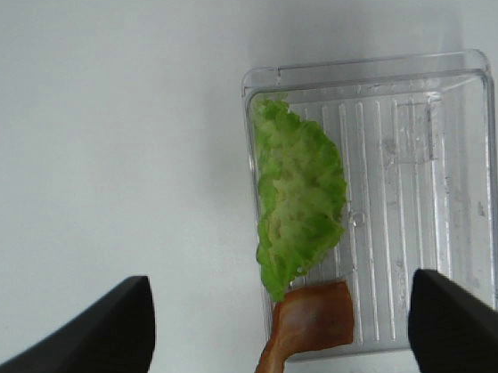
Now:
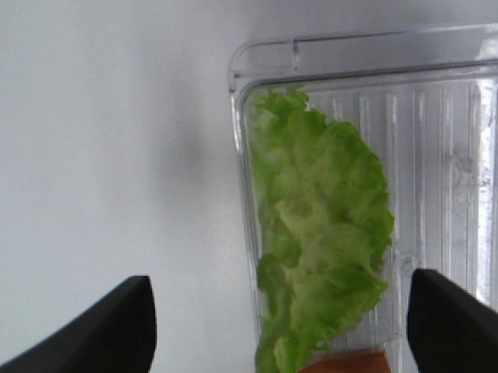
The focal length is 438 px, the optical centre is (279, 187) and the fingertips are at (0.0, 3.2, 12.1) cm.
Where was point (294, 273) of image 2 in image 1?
[281, 218]
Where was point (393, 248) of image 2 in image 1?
[348, 206]
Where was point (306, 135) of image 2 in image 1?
[288, 128]
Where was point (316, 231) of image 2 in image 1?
[296, 191]
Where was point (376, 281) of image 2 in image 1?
[336, 226]
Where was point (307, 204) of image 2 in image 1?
[289, 172]
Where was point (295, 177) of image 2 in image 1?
[281, 154]
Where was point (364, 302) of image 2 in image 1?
[330, 241]
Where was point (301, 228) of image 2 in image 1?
[286, 188]
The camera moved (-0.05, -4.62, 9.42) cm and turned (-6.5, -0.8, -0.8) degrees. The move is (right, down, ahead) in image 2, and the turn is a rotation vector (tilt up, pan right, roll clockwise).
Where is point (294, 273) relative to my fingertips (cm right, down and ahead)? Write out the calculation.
Same point in image 1: (281, 218)
Lens distortion: small
Corrected for the turn = (281, 218) rotated by (6.5, 0.8, 0.8) degrees = (287, 168)
Parallax in y = 168 - 273 = -105 px
Pixels from centre = 168 - 187 = -19 px
Depth = (focal length * move down - pixels from centre * move ahead) / parallax = (438 * (-4.62) - (-19) * 9.42) / (-105) = (-2023.56 - (-178.98)) / (-105) = -1844.58 / (-105) = 17.6 cm
Right of the camera = (x - centre x) * depth / focal length = (294 - 279) * 17.6 / 438 = 0.6 cm
Down from the camera = (y - centre y) * depth / focal length = (273 - 187) * 17.6 / 438 = 3.5 cm
Offset = (right, down, depth) - fingertips = (0.6, 3.5, 17.6) - (0.0, 3.2, 12.1) = (0.6, 0.3, 5.5) cm
Is that point where the fingertips would close? no
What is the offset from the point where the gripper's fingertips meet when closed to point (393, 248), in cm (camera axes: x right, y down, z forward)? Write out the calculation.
Same point in image 1: (348, 206)
Lens distortion: small
Corrected for the turn = (348, 206) rotated by (6.5, 0.8, 0.8) degrees = (354, 157)
Parallax in y = 157 - 248 = -91 px
Pixels from centre = 157 - 187 = -30 px
Depth = (focal length * move down - pixels from centre * move ahead) / parallax = (438 * (-4.62) - (-30) * 9.42) / (-91) = (-2023.56 - (-282.6)) / (-91) = -1740.96 / (-91) = 19.1 cm
Right of the camera = (x - centre x) * depth / focal length = (393 - 279) * 19.1 / 438 = 5.0 cm
Down from the camera = (y - centre y) * depth / focal length = (248 - 187) * 19.1 / 438 = 2.7 cm
Offset = (right, down, depth) - fingertips = (5.0, 2.7, 19.1) - (0.0, 3.2, 12.1) = (5.0, -0.5, 7.0) cm
Is that point where the fingertips would close? no
